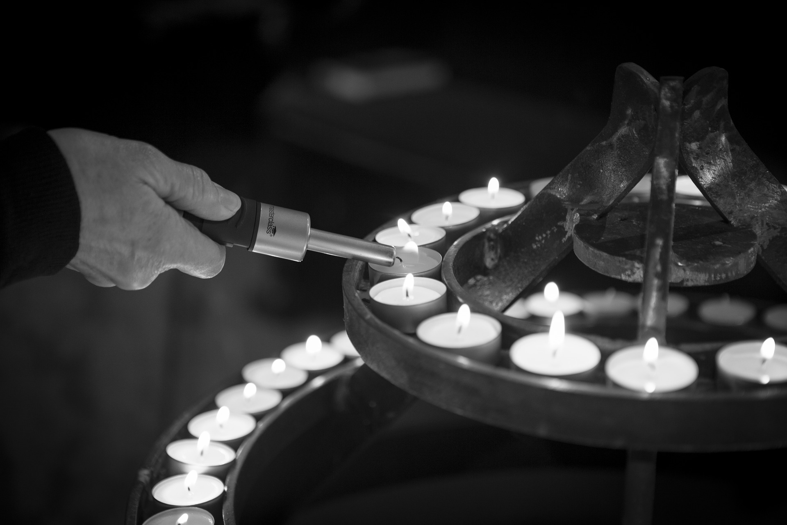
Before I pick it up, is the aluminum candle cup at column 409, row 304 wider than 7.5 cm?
No.
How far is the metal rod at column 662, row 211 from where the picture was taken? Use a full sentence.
The metal rod at column 662, row 211 lies at roughly 51.3 cm from the camera.
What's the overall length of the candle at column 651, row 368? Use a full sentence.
Judging from the image, the candle at column 651, row 368 is about 3.9 cm long.
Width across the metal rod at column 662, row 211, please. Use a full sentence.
The physical width of the metal rod at column 662, row 211 comes out to 1.2 cm.
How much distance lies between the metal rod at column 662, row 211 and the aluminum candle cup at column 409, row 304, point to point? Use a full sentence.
Between the metal rod at column 662, row 211 and the aluminum candle cup at column 409, row 304, the distance is 12.5 cm.
